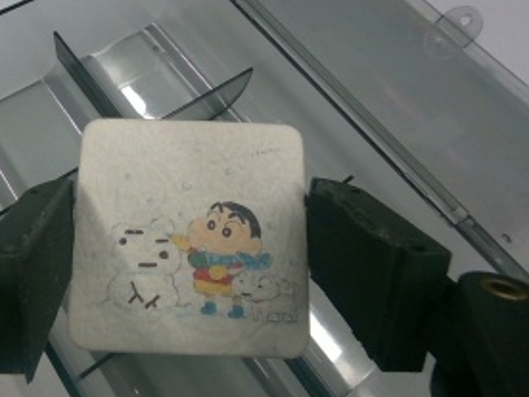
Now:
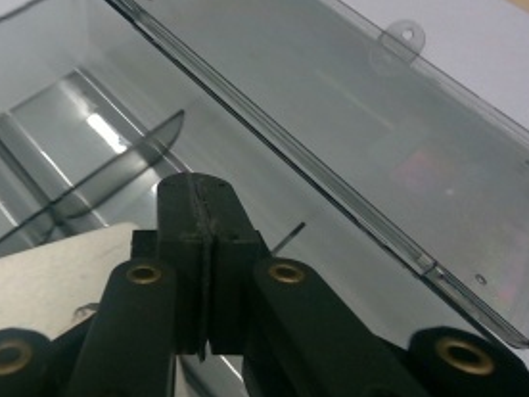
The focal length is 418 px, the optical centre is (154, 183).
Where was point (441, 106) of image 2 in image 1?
[489, 90]
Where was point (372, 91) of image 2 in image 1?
[424, 69]
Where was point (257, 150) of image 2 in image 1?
[312, 112]
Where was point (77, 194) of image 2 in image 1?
hidden
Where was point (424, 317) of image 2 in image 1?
hidden
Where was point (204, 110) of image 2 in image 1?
[267, 71]
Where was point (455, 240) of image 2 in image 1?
[486, 210]
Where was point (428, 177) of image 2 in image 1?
[468, 152]
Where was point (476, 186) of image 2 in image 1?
[512, 165]
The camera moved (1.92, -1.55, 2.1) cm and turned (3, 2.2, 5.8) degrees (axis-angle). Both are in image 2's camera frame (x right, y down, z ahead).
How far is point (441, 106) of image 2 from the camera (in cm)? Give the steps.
Same point in image 1: (489, 90)
Lens distortion: small
Without the rotation = (489, 90) rotated by (-3, -2.2, -5.8) degrees = (450, 84)
Disparity in y = 84 - 106 = -22 px
Pixels from centre = 84 - 183 = -99 px
Depth = (focal length · move down - pixels from centre · move ahead) / disparity = (418 · (-1.55) - (-99) · 2.1) / (-22) = (-647.9 - (-207.9)) / (-22) = -440 / (-22) = 20.0 cm
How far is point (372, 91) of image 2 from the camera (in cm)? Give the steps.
Same point in image 1: (424, 69)
Lens distortion: small
Without the rotation = (424, 69) rotated by (-3, -2.2, -5.8) degrees = (387, 70)
Disparity in y = 70 - 91 = -21 px
Pixels from centre = 70 - 183 = -113 px
Depth = (focal length · move down - pixels from centre · move ahead) / disparity = (418 · (-1.55) - (-113) · 2.1) / (-21) = (-647.9 - (-237.3)) / (-21) = -410.6 / (-21) = 19.6 cm
